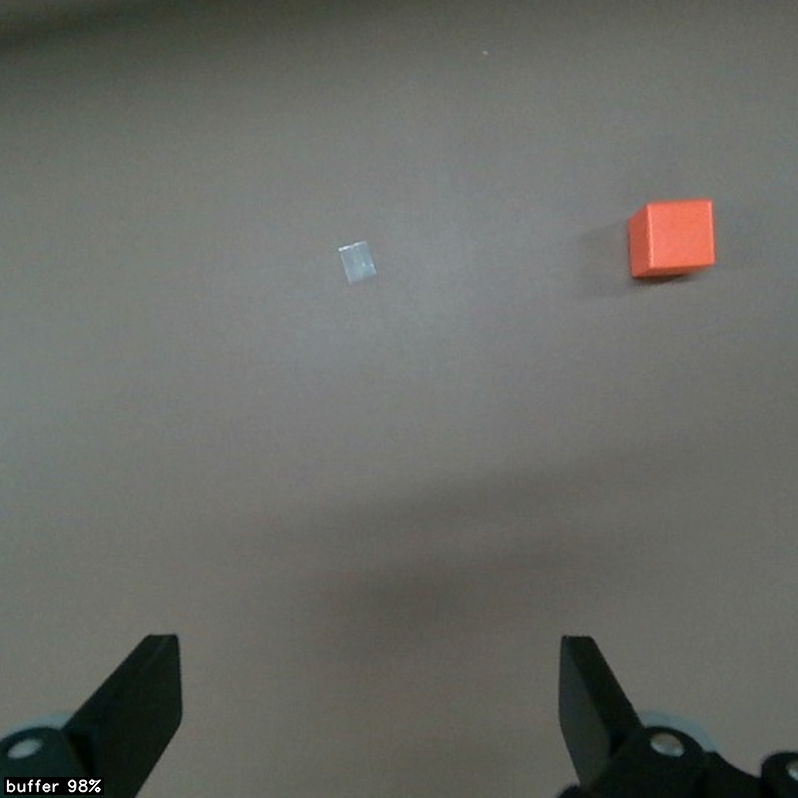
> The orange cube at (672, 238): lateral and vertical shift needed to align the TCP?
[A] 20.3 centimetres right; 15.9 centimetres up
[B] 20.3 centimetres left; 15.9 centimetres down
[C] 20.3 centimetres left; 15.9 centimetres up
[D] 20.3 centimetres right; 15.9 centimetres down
[A]
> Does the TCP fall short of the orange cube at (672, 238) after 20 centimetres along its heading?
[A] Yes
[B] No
[A]
